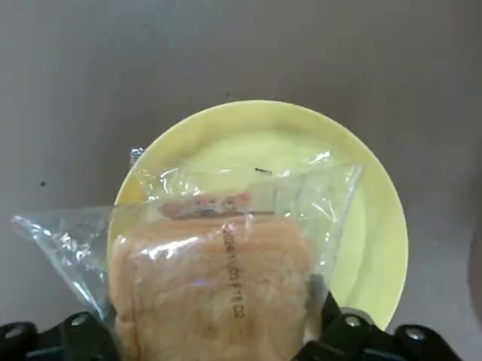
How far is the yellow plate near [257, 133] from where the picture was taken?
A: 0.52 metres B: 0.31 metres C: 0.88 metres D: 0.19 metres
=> D: 0.19 metres
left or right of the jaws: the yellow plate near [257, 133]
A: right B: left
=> A: right
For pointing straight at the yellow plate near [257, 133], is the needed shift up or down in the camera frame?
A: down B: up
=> B: up
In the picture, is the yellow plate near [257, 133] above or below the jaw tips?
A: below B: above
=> B: above
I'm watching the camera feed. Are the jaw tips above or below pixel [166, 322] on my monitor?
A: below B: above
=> B: above
